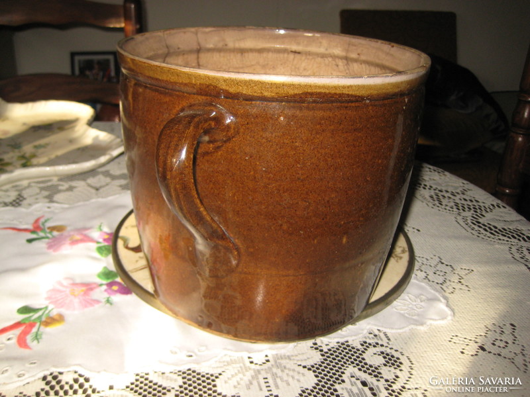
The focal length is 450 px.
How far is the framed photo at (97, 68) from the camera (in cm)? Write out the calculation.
Endpoints: (70, 66), (118, 66)
Real size ~ 24.9 cm
Size in pixels = 118 - 70 = 48 px
Distance from the camera = focal length * real size / size in pixels = 450 * 24.9 / 48 = 233.4 cm
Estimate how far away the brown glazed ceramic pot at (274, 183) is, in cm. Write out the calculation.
Endpoints: (274, 29), (274, 341)
Real size ~ 21.8 cm
Size in pixels = 341 - 29 = 312 px
Distance from the camera = focal length * real size / size in pixels = 450 * 21.8 / 312 = 31.4 cm
